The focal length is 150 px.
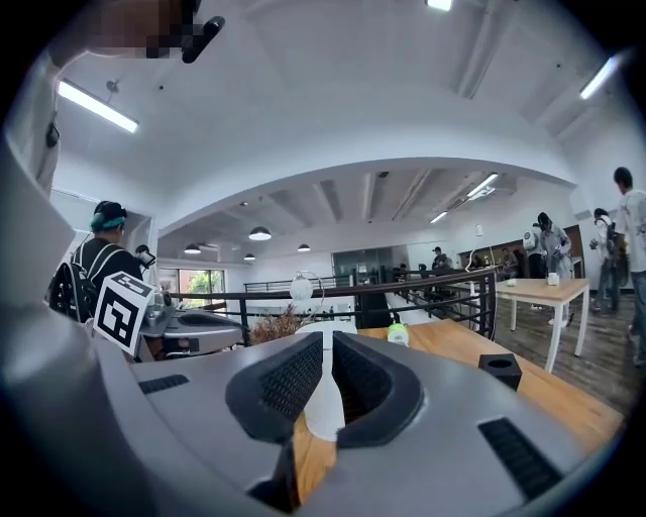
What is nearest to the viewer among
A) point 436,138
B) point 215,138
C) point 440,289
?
point 436,138

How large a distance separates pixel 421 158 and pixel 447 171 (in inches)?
126.50

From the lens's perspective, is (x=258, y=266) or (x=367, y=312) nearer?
(x=367, y=312)

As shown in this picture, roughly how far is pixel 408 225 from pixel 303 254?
179.59 inches

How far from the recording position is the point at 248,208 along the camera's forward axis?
4.60 m

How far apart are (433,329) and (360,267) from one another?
5.50 m

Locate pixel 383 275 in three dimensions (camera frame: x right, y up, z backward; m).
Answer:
(2.434, -0.681, -5.909)

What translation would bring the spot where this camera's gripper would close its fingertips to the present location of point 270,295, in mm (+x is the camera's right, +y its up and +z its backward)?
(-513, -313, -1334)

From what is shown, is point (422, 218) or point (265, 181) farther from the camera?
point (422, 218)

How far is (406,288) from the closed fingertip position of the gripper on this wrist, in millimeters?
1299

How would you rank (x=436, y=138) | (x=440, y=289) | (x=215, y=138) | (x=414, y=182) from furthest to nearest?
1. (x=414, y=182)
2. (x=440, y=289)
3. (x=215, y=138)
4. (x=436, y=138)

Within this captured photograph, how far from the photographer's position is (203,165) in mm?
1867

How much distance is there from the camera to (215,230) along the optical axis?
5.68m

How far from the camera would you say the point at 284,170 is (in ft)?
4.89

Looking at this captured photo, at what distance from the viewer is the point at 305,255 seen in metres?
6.41

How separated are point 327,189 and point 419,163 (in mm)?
3505

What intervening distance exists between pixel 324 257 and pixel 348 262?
39.89 inches

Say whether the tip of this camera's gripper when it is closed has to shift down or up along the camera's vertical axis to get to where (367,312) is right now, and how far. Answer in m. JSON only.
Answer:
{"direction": "down", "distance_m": 0.407}

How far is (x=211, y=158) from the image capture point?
6.009 feet

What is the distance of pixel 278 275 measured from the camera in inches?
258.06

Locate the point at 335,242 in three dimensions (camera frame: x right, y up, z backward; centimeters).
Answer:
(52.8, 63.4, -622.0)

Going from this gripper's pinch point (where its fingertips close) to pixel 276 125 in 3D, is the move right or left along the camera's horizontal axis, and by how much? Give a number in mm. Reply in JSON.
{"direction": "left", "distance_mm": 610}

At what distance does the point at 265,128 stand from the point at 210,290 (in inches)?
264.57

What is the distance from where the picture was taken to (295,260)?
21.229 ft

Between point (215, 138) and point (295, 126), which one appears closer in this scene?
point (295, 126)

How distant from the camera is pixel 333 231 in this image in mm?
6305

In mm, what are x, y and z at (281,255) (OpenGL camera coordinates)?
(-1823, 102, -6556)
